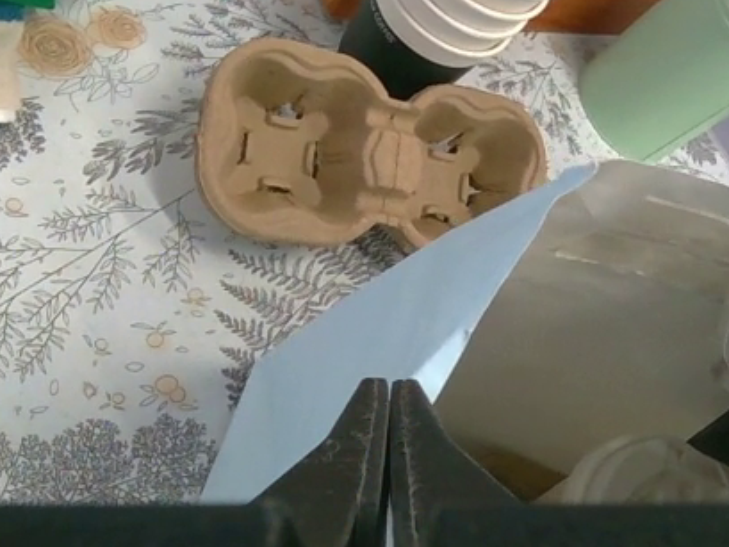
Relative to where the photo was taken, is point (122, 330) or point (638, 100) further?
point (638, 100)

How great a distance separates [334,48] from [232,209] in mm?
184

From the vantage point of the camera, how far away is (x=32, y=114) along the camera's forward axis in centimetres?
41.5

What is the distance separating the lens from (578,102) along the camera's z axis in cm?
62.5

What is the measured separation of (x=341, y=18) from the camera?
532mm

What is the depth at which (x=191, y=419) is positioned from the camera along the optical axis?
0.393 meters

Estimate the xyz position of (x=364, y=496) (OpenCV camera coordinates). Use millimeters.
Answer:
(0, 25, 87)

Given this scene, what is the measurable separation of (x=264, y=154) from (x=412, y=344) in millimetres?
306

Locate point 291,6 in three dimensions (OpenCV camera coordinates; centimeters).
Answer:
(-4.9, -18.1, 52.4)

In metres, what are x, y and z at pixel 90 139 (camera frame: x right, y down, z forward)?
(-0.148, -0.072, 0.424)

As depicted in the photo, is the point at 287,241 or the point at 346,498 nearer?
the point at 346,498

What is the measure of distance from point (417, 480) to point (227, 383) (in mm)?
328

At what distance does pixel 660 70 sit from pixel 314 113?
283 mm

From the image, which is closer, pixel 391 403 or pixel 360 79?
pixel 391 403

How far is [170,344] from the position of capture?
1.320 feet

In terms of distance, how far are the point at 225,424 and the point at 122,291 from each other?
8.7 cm

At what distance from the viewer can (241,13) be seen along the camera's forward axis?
50.3cm

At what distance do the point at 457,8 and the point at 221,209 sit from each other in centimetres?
15.8

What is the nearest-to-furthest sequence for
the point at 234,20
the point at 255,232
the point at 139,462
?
1. the point at 139,462
2. the point at 255,232
3. the point at 234,20

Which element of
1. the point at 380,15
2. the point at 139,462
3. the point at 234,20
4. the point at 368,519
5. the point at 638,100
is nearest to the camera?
the point at 368,519

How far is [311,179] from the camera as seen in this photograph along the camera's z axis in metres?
0.457

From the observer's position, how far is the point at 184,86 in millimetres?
463

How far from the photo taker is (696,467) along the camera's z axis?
0.280m
